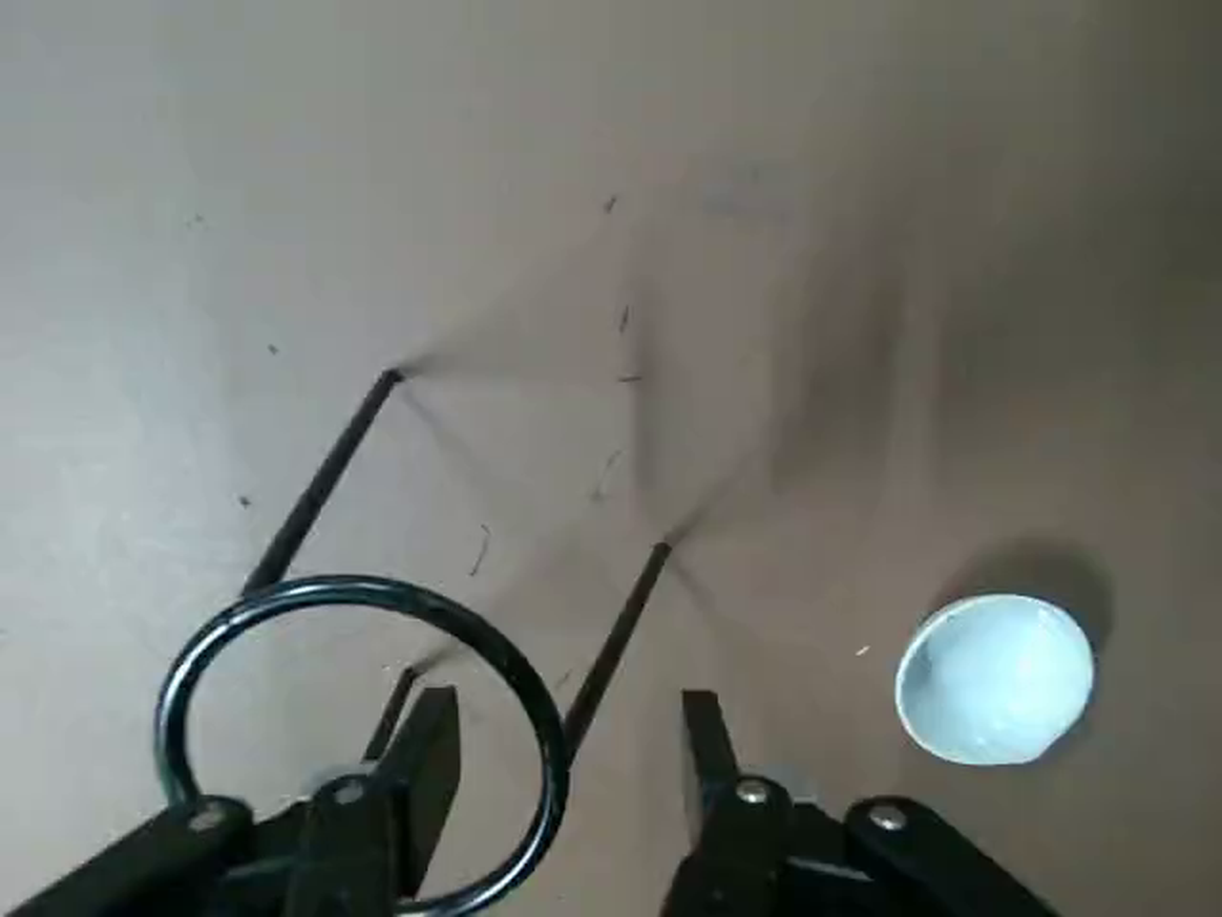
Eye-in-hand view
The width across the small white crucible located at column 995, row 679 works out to 6.5 centimetres.
